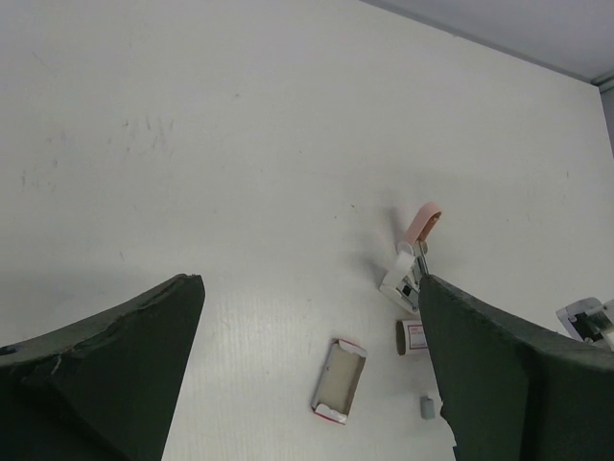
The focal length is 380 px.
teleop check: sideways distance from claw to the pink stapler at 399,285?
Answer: Right: 103 mm.
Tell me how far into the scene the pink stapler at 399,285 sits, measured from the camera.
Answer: 431 mm.
